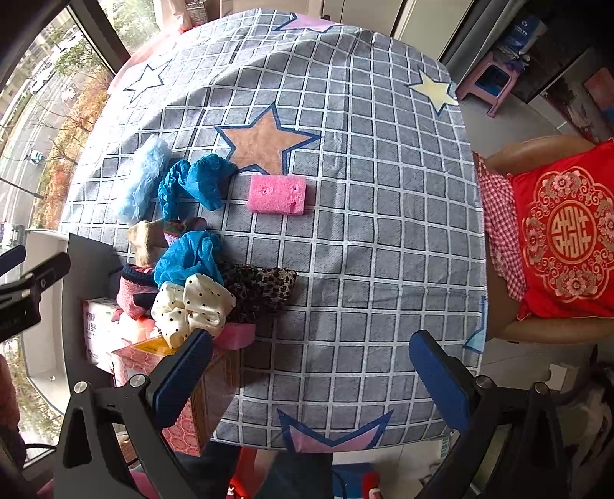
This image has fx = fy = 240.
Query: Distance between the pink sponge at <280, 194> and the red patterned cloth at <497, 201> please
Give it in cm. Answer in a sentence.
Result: distance from the pink sponge at <280, 194> to the red patterned cloth at <497, 201> is roughly 50.9 cm
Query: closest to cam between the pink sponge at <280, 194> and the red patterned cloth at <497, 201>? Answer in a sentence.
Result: From the camera's viewpoint, the closer of the pink sponge at <280, 194> and the red patterned cloth at <497, 201> is the pink sponge.
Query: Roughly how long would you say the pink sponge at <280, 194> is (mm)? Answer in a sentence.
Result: At full length, the pink sponge at <280, 194> measures close to 69 mm.
